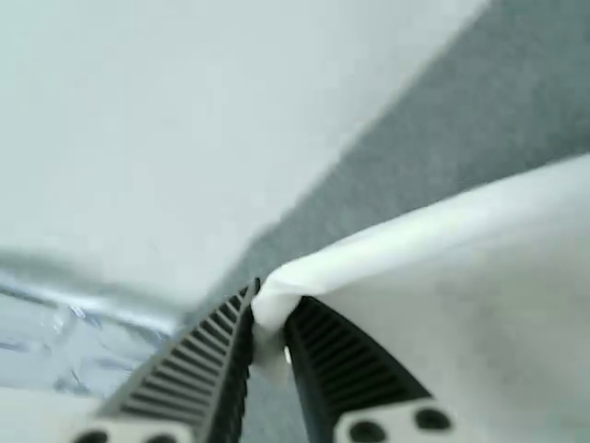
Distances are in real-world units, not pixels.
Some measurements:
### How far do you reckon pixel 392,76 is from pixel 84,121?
~221 millimetres

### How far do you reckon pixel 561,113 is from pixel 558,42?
~51 millimetres

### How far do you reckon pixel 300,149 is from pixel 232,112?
~65 millimetres

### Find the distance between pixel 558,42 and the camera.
~258 millimetres

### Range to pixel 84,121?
~269 millimetres

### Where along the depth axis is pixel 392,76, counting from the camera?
~320 millimetres

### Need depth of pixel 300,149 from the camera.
~335 millimetres

